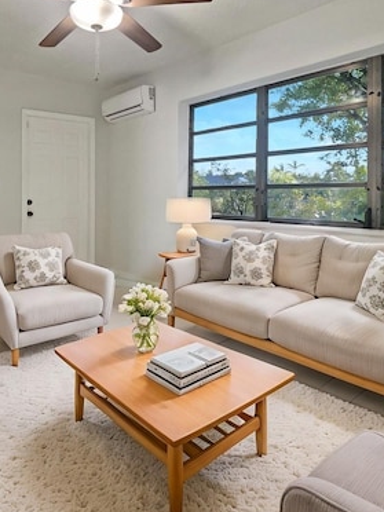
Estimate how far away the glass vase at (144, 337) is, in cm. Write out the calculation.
Edge pixels: (144, 316), (144, 353)
True size ≈ 19.2 cm
Size in pixels = 353 - 316 = 37 px
Focal length ≈ 380 px
Depth = focal length · true size / size in pixels = 380 · 19.2 / 37 = 197.2 cm
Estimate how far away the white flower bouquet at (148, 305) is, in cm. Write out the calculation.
Edge pixels: (118, 305), (171, 305)
True size ≈ 26.7 cm
Size in pixels = 171 - 118 = 53 px
Depth = focal length · true size / size in pixels = 380 · 26.7 / 53 = 191.4 cm
